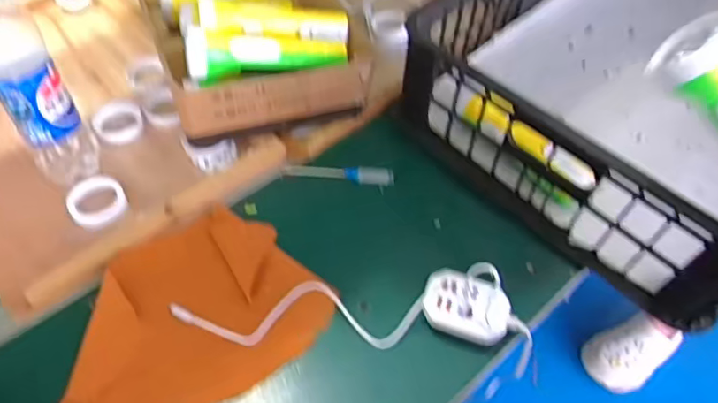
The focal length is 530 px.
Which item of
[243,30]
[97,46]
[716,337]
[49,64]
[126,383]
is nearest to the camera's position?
[126,383]

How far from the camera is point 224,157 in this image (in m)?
0.59

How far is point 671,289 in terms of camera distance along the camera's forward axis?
49.1 centimetres

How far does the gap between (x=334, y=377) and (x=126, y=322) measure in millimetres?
189

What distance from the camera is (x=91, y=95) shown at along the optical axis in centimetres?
66.3

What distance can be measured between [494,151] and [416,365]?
235 millimetres

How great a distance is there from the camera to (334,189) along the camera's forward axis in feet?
1.94

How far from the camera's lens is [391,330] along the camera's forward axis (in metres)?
0.48

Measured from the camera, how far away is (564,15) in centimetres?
77.4

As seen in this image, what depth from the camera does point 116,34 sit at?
73.7 centimetres

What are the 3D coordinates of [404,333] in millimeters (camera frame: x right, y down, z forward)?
(41, 119, 478)

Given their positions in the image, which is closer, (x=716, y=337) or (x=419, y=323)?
(x=419, y=323)

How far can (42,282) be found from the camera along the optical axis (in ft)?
1.58

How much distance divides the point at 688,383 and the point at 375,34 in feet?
3.39

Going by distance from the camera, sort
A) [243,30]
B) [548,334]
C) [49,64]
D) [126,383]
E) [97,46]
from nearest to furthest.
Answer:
[126,383] < [49,64] < [243,30] < [97,46] < [548,334]

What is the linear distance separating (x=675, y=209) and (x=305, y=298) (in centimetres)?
32.4

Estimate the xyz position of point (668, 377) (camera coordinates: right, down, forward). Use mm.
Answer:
(704, 401, 1209)

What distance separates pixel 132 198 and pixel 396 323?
0.31 m

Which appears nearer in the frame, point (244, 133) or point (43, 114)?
point (43, 114)

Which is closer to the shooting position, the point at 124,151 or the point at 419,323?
the point at 419,323

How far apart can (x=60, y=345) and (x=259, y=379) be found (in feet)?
0.58

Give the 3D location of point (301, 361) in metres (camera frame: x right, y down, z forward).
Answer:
(-0.051, 0.139, 0.465)

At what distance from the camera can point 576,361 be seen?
4.299ft
